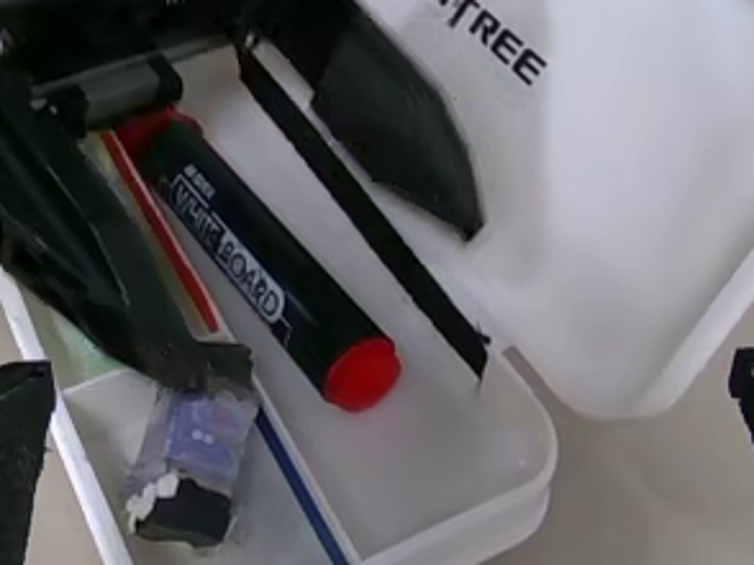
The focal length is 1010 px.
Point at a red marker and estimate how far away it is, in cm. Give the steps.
Position in the image: (257, 276)
Opposite edges: (239, 291), (296, 239)
Size in the image = sqrt((296 - 239)**2 + (291 - 239)**2) = 77 px
Actual size ~ 1.7 cm
Depth = focal length * actual size / size in the image = 1010 * 1.7 / 77 = 22.3 cm
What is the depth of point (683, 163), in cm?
16.7
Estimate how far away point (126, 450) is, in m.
0.210
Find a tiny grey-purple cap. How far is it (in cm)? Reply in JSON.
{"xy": [191, 463], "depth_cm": 18.2}
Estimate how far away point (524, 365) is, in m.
0.216
